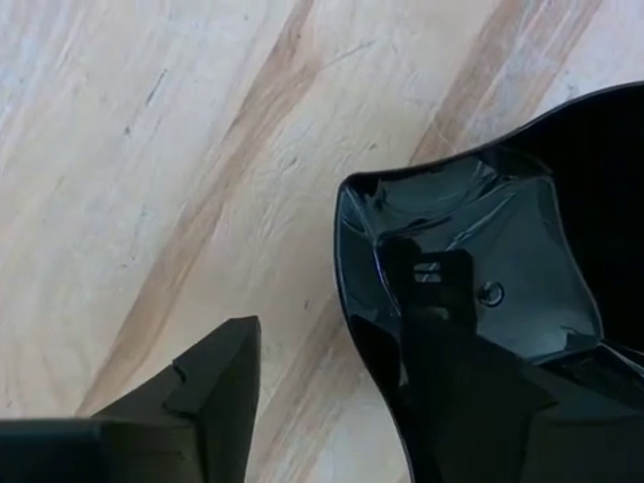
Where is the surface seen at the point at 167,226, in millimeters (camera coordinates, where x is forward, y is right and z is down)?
(121, -44, -4)

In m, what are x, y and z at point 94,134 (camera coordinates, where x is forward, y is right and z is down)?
(0.116, -0.063, -0.030)

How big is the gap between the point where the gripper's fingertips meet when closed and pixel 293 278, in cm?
2.2

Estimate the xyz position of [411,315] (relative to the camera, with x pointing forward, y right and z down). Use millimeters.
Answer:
(110, 22, 19)

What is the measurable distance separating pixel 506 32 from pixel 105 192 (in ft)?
0.401

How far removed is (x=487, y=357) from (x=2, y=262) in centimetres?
12.7

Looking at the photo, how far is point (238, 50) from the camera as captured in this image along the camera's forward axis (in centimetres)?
11.9

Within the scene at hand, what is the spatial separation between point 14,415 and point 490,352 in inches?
5.23

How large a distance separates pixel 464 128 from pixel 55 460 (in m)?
0.125

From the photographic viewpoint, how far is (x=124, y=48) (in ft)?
0.376

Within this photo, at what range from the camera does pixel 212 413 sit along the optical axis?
0.208ft

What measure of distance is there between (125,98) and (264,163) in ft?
0.139

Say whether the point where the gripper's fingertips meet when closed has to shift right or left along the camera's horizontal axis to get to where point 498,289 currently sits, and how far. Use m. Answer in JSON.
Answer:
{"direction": "right", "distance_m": 0.045}

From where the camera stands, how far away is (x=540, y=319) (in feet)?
0.388

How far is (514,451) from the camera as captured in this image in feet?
0.207

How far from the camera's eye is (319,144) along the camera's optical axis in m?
0.124

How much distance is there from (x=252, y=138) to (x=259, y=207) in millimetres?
19

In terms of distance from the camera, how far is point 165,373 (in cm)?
6.9

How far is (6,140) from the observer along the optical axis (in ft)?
0.372

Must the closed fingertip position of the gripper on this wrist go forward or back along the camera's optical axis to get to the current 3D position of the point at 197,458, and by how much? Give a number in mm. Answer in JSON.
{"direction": "back", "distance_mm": 53}

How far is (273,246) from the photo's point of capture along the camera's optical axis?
0.125 m

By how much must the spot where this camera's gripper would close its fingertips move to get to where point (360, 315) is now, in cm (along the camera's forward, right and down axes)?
(0.5, 0.9, -0.1)
